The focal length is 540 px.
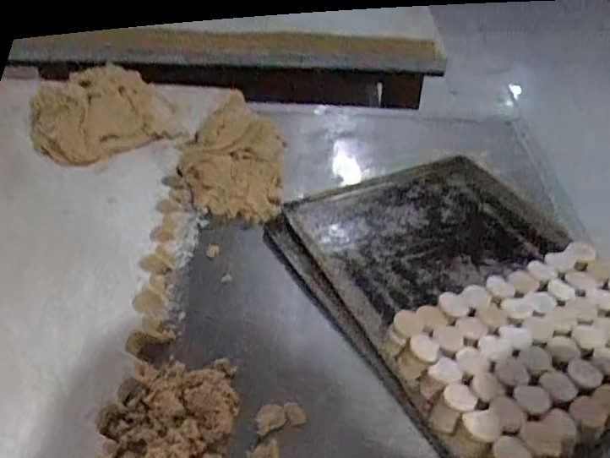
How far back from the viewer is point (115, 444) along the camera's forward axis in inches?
20.04

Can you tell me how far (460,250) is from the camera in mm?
720

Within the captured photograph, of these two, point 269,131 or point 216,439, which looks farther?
point 269,131

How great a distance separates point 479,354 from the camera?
0.559 meters

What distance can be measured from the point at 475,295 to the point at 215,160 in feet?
1.367

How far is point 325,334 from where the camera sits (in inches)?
24.42

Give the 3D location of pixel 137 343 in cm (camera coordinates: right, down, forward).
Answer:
(-18.1, 12.3, 58.5)

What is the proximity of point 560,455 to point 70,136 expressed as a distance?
735 millimetres

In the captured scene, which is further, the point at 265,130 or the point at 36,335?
the point at 265,130

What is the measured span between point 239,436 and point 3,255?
0.368 meters

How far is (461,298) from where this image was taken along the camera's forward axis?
2.021 feet

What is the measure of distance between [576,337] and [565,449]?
0.430 ft

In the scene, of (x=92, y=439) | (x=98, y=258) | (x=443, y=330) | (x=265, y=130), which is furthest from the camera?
(x=265, y=130)

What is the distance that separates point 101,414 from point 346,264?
0.329 m

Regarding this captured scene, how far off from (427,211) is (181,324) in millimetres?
382

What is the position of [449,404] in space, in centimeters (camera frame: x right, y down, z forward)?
(13.9, 16.8, 51.9)

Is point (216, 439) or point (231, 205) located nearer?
point (216, 439)

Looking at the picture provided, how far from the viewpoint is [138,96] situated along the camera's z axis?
0.852 metres

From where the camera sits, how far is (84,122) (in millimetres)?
809

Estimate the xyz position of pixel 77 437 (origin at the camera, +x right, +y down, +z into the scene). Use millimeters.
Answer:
(-212, 194, 504)

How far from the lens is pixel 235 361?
584 millimetres

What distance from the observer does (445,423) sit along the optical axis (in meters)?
0.517

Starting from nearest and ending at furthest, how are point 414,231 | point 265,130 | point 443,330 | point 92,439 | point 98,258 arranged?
point 92,439
point 443,330
point 98,258
point 414,231
point 265,130
